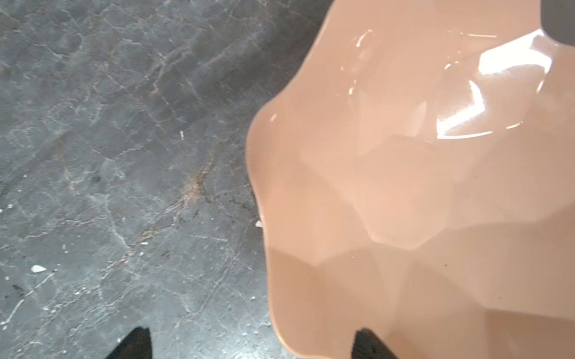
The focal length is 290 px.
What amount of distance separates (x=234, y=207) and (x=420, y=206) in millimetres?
142

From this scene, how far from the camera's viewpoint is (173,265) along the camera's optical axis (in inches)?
8.09

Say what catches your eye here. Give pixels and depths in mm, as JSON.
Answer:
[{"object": "peach plate", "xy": [462, 186], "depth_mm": 239}]

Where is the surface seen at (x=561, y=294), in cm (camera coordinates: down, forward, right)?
(7.0, 21.3, 17.6)

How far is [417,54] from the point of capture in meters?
0.21

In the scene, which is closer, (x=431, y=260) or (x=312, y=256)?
(x=312, y=256)

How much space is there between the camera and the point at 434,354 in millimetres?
201

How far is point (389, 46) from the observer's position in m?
0.20

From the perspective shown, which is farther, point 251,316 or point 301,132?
point 251,316

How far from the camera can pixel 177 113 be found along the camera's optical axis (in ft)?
0.68

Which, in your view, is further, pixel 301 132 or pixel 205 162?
pixel 205 162

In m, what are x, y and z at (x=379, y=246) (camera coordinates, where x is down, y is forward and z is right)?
(0.047, 0.229, 0.067)

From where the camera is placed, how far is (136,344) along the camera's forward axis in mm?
76

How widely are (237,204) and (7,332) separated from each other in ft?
0.60

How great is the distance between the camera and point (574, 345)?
200 millimetres

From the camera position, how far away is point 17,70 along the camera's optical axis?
0.604 feet

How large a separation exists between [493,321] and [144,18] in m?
0.32

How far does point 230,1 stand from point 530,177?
0.25 m
